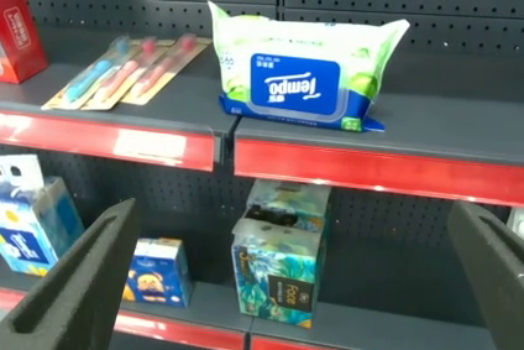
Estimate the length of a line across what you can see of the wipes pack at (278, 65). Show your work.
Actual span ≈ 17.0 cm
Endpoints: (218, 60), (382, 76)
Span in pixels = √((382 - 218)² + (76 - 60)²) = 165 px
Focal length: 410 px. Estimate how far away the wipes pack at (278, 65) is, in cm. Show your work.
Depth = focal length × actual span / span in pixels = 410 × 17.0 / 165 = 42.2 cm
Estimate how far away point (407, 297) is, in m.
0.787
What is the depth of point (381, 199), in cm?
81.1
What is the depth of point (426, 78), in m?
0.554
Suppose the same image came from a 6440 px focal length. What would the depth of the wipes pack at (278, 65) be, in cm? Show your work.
Depth = focal length × actual span / span in pixels = 6440 × 17.0 / 165 = 663.5 cm
